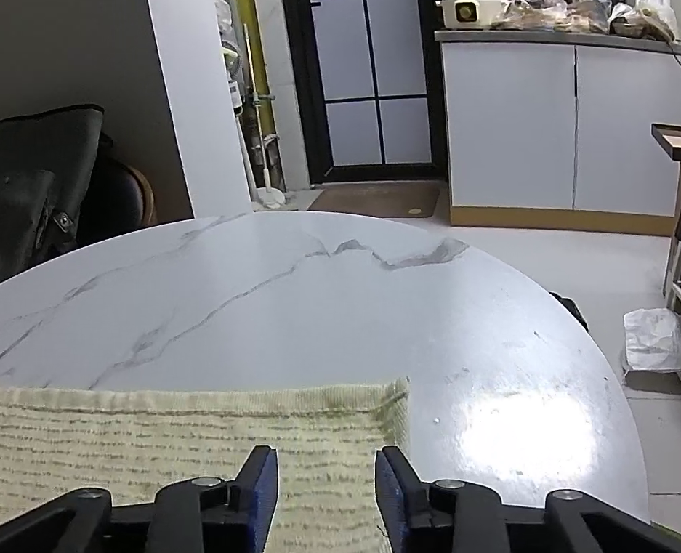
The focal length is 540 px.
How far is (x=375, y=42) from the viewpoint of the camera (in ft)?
7.701

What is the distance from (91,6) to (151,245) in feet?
1.883

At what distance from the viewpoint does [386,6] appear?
7.388ft

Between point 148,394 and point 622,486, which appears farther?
point 148,394

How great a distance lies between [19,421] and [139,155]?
0.705 meters

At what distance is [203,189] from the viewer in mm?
971

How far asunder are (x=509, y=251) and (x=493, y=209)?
0.690 feet

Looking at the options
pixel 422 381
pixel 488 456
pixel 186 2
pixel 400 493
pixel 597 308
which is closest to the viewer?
pixel 400 493

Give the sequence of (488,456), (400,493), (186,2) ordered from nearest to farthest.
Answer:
(400,493), (488,456), (186,2)

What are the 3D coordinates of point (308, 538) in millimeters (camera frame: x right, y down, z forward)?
(-12, 100, 189)

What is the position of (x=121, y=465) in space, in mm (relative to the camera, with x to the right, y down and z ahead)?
(-105, 88, 231)

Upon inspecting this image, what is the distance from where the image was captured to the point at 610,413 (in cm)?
23.4

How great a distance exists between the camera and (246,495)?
9.5 cm

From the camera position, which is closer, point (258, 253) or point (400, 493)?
point (400, 493)

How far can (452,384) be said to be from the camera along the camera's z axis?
271 millimetres

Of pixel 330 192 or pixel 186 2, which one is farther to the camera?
pixel 330 192

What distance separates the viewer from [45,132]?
2.547 ft

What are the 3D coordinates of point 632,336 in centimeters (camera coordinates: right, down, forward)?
(75.7, 14.0, 124.4)

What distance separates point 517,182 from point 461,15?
2.184ft

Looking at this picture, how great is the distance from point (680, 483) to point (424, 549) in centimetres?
118.5

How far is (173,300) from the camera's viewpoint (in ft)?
1.268

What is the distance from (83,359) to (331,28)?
2376mm

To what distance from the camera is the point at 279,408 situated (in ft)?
0.846
